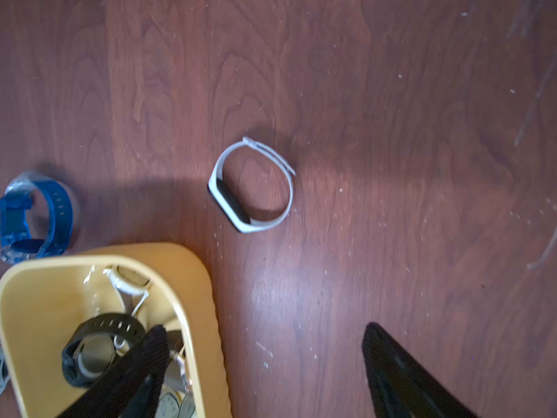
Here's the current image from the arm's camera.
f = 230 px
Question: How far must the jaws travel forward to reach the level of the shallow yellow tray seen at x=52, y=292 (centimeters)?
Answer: The shallow yellow tray seen at x=52, y=292 is 9.4 cm ahead.

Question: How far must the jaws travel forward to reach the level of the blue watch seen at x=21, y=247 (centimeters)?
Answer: The blue watch seen at x=21, y=247 is 11.3 cm ahead.

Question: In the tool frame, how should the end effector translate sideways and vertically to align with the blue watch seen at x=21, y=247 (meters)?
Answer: Aligning the claw with the blue watch seen at x=21, y=247 in the gripper frame takes 0.228 m to the left and 0.041 m down.

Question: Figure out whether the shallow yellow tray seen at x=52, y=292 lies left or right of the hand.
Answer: Left, no doubt.

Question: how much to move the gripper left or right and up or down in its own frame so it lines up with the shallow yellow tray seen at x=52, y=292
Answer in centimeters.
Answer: To center the shallow yellow tray seen at x=52, y=292 on the tool axis, the gripper moves 19.7 cm to the left and 7.4 cm down.

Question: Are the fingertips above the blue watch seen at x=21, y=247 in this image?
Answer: No.

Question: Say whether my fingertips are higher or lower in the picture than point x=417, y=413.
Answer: The fingertips are higher in the picture.

